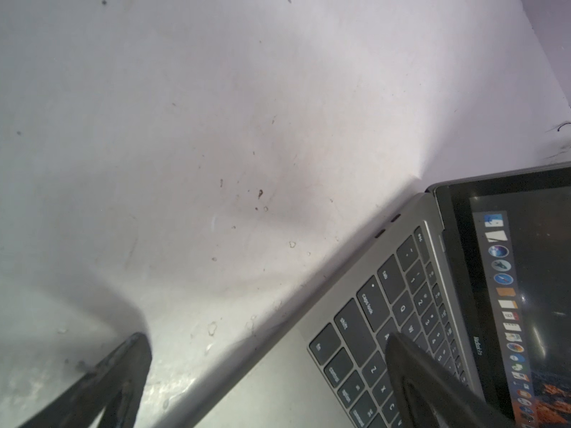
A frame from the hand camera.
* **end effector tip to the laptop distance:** 16.3 centimetres
